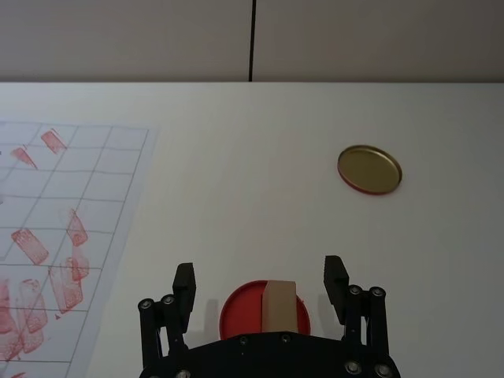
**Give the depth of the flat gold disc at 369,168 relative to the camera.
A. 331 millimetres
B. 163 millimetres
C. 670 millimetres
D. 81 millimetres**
A. 331 millimetres

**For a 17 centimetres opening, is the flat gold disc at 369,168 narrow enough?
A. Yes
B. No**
A. Yes

